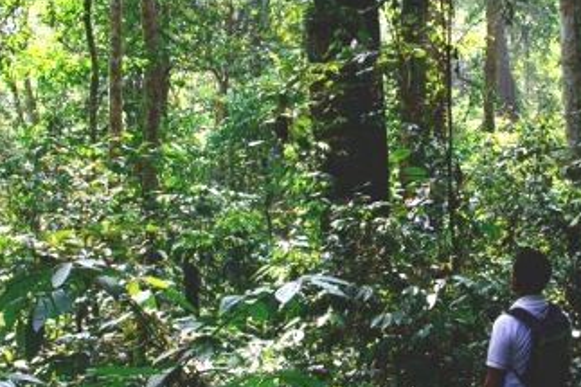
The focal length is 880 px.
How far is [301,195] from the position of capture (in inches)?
280

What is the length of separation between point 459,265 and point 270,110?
191 cm

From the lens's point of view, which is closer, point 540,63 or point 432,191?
point 432,191

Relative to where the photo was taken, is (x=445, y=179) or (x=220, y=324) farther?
(x=445, y=179)

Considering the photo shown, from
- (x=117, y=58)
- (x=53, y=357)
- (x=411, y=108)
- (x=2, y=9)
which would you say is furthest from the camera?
(x=2, y=9)

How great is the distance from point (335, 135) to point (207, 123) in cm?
2570

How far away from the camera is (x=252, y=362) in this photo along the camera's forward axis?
11.2 feet

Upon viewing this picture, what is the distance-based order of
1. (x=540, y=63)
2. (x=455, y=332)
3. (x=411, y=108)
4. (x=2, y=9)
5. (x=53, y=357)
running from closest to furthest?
(x=53, y=357), (x=455, y=332), (x=411, y=108), (x=2, y=9), (x=540, y=63)

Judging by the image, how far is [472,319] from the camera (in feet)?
20.6

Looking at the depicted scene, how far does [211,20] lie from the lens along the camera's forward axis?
2408cm

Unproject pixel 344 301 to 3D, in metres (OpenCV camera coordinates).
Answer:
(0.35, 0.70, 5.75)

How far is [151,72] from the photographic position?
1807 centimetres

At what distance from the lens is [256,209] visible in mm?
9690

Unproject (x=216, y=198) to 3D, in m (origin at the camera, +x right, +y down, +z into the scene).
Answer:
(-0.76, 0.06, 9.85)

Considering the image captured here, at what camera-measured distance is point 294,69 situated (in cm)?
710

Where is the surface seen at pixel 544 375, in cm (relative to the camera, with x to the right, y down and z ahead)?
(138, 100, 468)

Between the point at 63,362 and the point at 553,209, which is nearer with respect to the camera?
the point at 63,362

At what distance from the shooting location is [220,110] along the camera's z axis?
1058 inches

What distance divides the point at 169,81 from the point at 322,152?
17.0 metres

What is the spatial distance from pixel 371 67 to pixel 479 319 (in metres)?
2.06

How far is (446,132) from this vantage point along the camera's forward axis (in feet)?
22.7

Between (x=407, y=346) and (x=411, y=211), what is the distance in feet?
3.53

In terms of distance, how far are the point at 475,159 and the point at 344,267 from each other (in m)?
3.80
